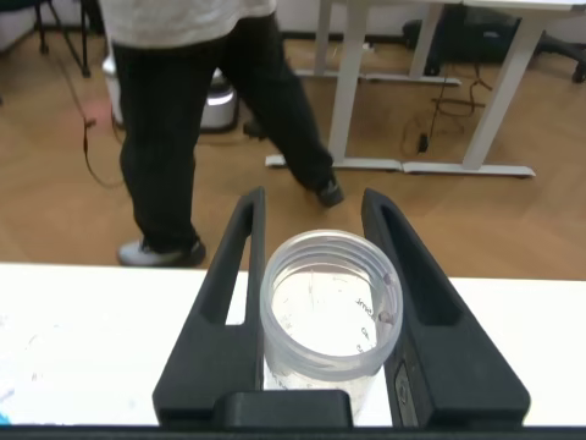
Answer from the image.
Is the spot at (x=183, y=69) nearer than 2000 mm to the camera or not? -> Yes
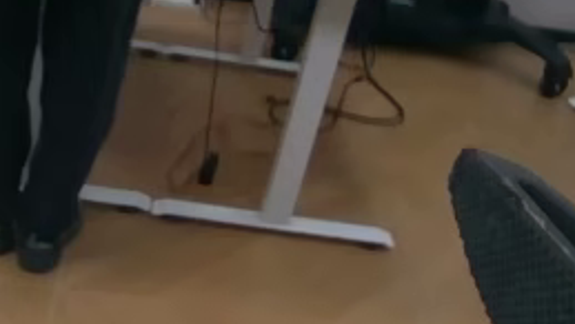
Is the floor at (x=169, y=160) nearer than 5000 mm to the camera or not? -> Yes
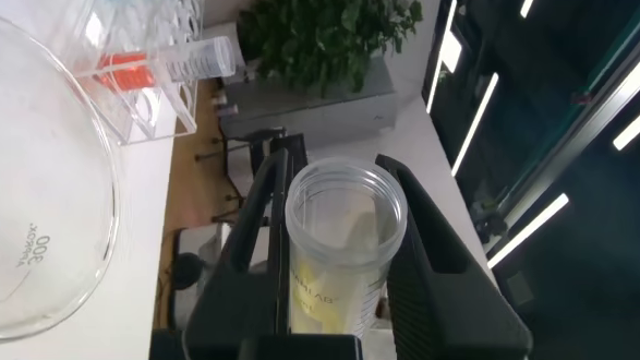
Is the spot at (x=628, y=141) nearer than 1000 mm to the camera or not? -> No
